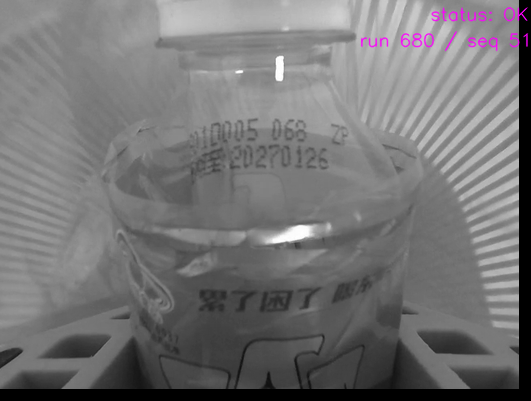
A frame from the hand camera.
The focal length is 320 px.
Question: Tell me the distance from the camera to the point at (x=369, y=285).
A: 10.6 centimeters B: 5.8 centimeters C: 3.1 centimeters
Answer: B

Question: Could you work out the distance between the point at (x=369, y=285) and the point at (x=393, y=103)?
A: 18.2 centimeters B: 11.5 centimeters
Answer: B

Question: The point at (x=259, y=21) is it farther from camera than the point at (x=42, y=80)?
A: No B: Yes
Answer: A

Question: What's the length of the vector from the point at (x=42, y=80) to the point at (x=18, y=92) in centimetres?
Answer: 0.9 centimeters

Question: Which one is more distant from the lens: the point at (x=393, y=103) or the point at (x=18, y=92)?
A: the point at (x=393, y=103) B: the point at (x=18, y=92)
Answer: A

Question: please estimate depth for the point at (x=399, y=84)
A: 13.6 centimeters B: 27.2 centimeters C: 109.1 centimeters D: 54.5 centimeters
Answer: A

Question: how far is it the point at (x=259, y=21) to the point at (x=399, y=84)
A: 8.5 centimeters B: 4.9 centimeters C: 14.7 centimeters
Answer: A

